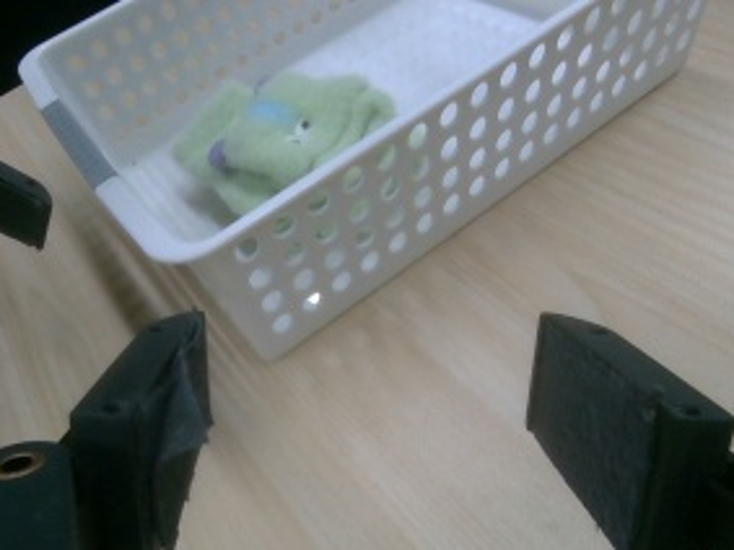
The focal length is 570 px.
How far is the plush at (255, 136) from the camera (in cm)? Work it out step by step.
Physical size ≈ 9.0 cm
Edges: (196, 175), (348, 75)
Size in the image = √((348 - 196)² + (175 - 75)²) = 182 px
Depth = focal length · physical size / size in the image = 570 · 9.0 / 182 = 28.2 cm
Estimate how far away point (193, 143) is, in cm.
29.6
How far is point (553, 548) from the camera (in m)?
0.179
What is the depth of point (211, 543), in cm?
20.7
